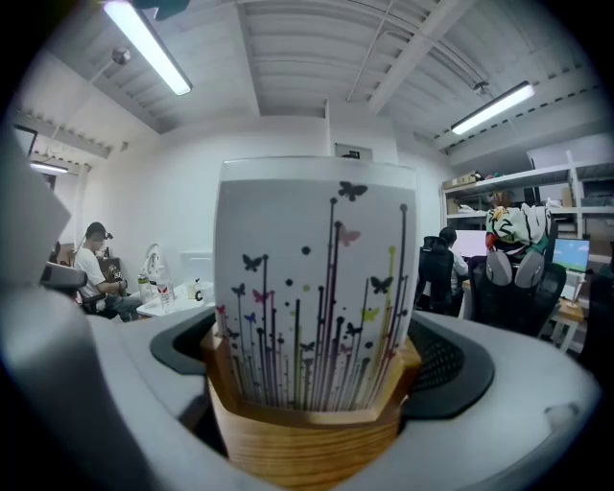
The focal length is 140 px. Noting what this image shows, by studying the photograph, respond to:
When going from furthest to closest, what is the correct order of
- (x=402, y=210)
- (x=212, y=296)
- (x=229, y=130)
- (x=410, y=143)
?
(x=410, y=143)
(x=229, y=130)
(x=212, y=296)
(x=402, y=210)

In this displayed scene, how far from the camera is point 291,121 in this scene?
157.4cm

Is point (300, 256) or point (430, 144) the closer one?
point (300, 256)

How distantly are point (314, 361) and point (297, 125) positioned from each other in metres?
2.217

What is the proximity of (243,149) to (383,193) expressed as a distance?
6.732 ft

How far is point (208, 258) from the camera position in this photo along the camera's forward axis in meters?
0.807

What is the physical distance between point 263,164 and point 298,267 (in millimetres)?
54

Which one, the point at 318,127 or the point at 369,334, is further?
the point at 318,127

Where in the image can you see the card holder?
(309, 385)

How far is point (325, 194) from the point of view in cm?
6.6

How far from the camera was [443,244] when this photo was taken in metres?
1.155

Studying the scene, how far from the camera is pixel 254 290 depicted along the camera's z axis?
0.068 metres

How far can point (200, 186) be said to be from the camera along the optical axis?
4.936ft

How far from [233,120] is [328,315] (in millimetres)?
2459

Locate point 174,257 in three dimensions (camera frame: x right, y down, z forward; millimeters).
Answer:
(-1784, 189, 1507)

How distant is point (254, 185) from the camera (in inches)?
2.62

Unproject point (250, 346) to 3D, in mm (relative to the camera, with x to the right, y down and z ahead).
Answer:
(-34, 60, 71)

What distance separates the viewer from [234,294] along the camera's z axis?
2.71 inches
